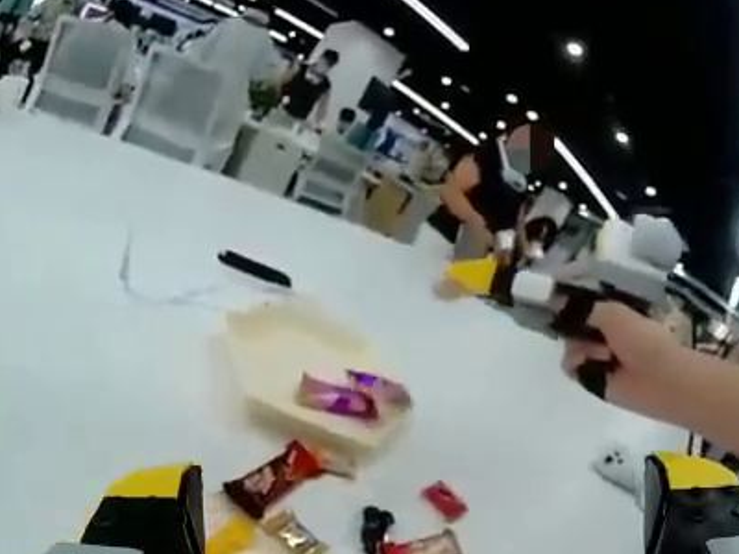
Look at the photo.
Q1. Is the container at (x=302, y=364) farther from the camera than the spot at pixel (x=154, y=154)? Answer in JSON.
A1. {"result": false}

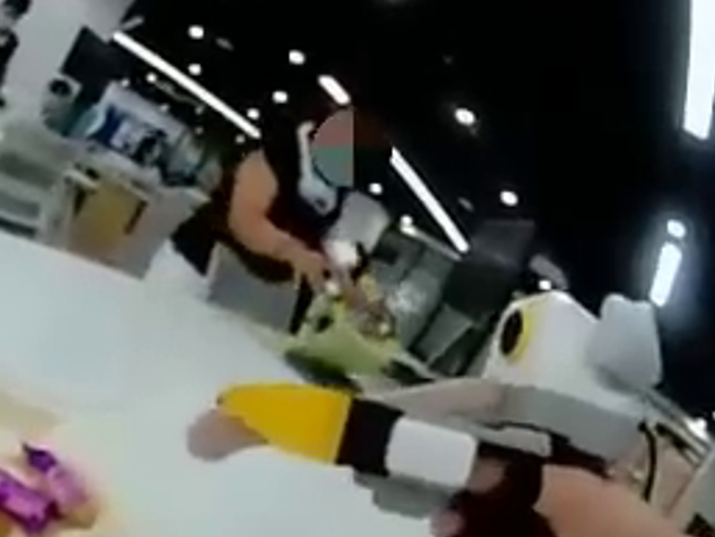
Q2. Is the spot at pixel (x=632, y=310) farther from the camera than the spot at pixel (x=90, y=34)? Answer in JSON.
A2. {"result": false}

